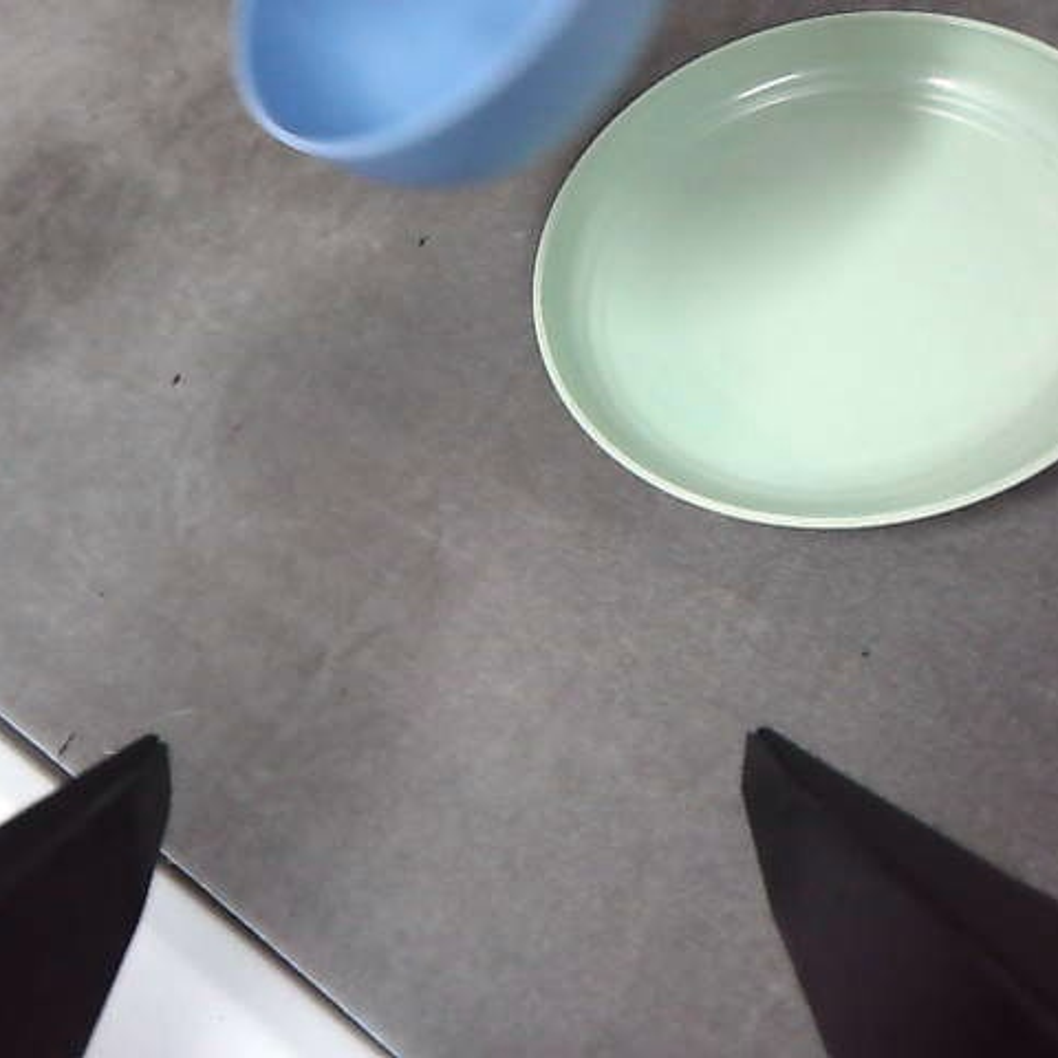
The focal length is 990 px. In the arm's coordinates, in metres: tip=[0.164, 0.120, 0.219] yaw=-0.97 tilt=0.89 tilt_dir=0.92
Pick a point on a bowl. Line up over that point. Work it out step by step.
Bowl: at (428, 78)
Where the gripper would land: (696, 913)
Offset right in the picture ≈ -0.060 m
Offset up in the picture ≈ 0.286 m
Picture right, in the arm's axes = (cos(yaw), sin(yaw)) = (cos(-0.97), sin(-0.97)) = (0.565, -0.825)
Picture up, in the arm's axes = (-sin(yaw), cos(yaw)) = (0.825, 0.565)
Move = offset right · picture right + offset up · picture up = -0.060 · (0.565, -0.825) + 0.286 · (0.825, 0.565) = (0.202, 0.211) m
New position = tip + move = (0.164, 0.120) + (0.202, 0.211) = (0.366, 0.331) m
Length of the move = √(0.202² + 0.211²) = 0.292 m
Lined up to begin with (within 0.02 m)? 0.292 ≥ 0.02, so no
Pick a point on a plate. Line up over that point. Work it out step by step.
Plate: at (845, 267)
Where the gripper would land: (696, 913)
Offset right in the picture ≈ 0.073 m
Offset up in the picture ≈ 0.212 m
Picture right, in the arm's axes = (cos(yaw), sin(yaw)) = (cos(-0.97), sin(-0.97)) = (0.565, -0.825)
Picture up, in the arm's axes = (-sin(yaw), cos(yaw)) = (0.825, 0.565)
Move = offset right · picture right + offset up · picture up = 0.073 · (0.565, -0.825) + 0.212 · (0.825, 0.565) = (0.216, 0.060) m
New position = tip + move = (0.164, 0.120) + (0.216, 0.060) = (0.380, 0.180) m
Length of the move = √(0.216² + 0.060²) = 0.224 m
Lined up to begin with (within 0.02 m)? 0.224 ≥ 0.02, so no
